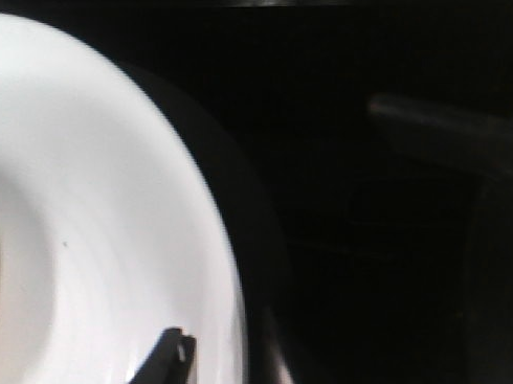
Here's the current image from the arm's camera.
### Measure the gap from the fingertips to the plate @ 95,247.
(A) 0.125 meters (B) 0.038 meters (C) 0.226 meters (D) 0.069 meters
(D) 0.069 meters

